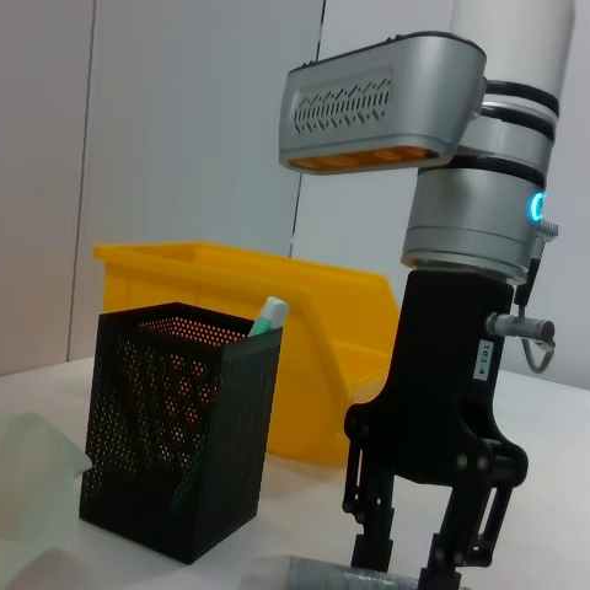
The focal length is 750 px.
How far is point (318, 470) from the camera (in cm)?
50.1
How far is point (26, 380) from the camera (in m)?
0.618
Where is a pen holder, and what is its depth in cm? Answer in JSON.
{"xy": [182, 393], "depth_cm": 35.7}
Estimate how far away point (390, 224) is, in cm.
94.3
